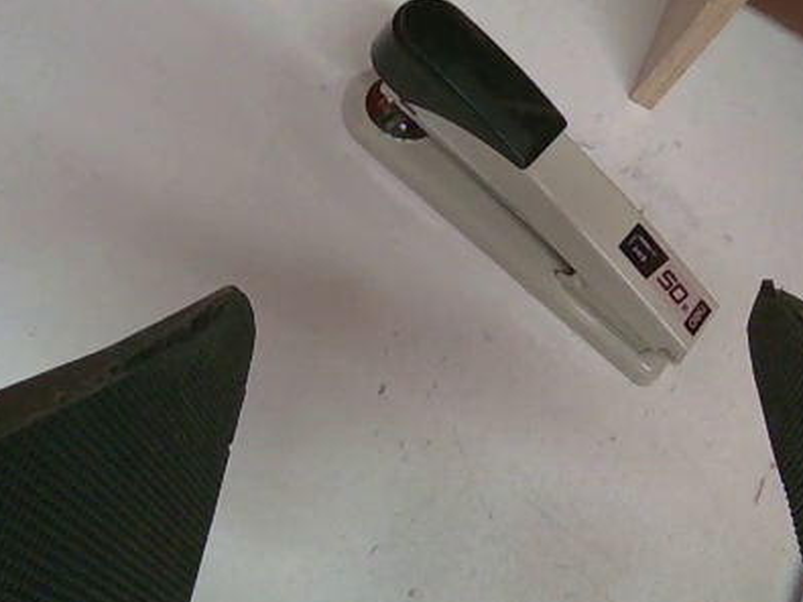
Prompt: Relative to the hand, does the stapler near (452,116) fall on the left or right?
Response: Left.

Prompt: Give the along-axis distance from the fingertip plane to the stapler.
Response: 4.0 inches.

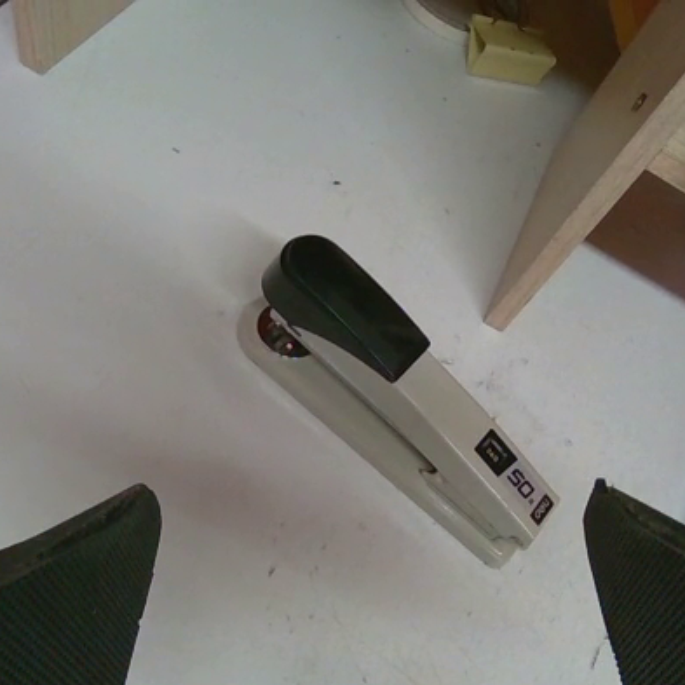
Prompt: Relative to the hand, does the stapler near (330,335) fall on the left or right?
Response: Left.

Prompt: Give the along-axis distance from the fingertip plane to the stapler.
Response: 4.0 inches.

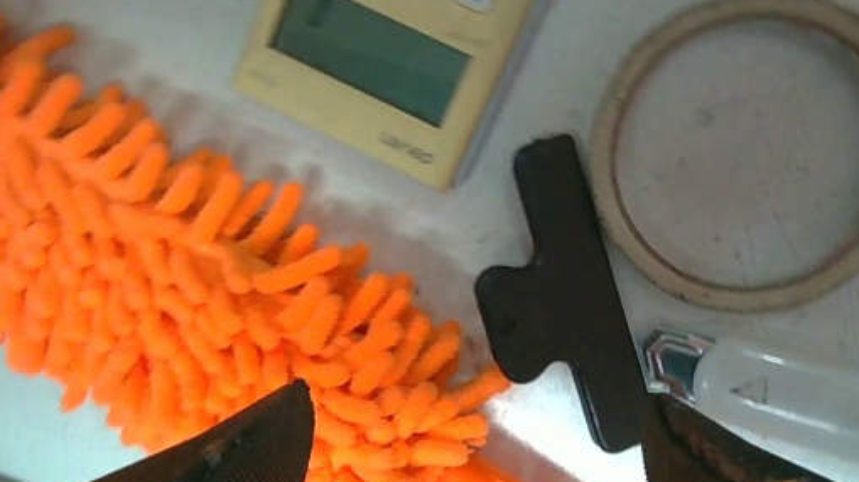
Prompt: Relative to the hand, does the calculator fall on the left or right?
Response: Left.

Prompt: Give the along-axis distance from the fingertip plane to the calculator.
Response: 4.4 inches.

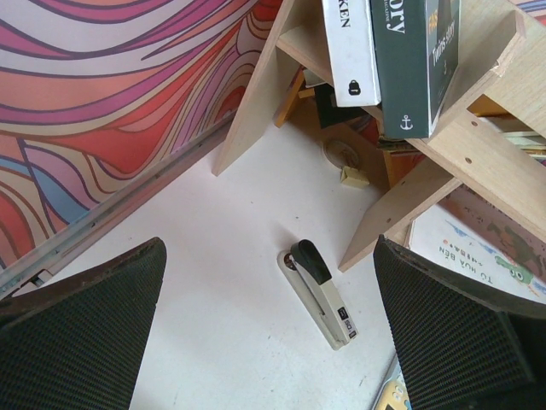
Prompt: Relative to the hand, does the stapler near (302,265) fall on the left or right?
Response: Right.

Prompt: Give the along-axis distance from the fingertip plane to the stapler.
Response: 5.7 inches.

